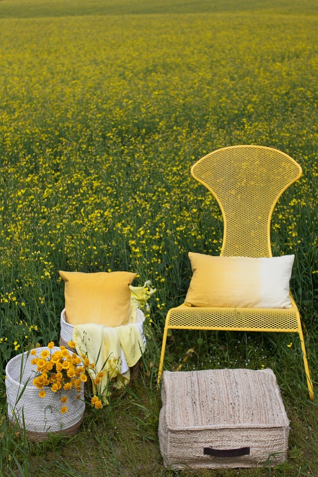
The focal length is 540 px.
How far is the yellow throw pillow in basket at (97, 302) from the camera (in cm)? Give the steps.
Endpoints: (59, 275), (136, 275)
Actual span ~ 38.5 cm
Apparent span = 136 - 59 = 77 px
Distance from the camera = focal length * actual span / apparent span = 540 * 38.5 / 77 = 270.0 cm
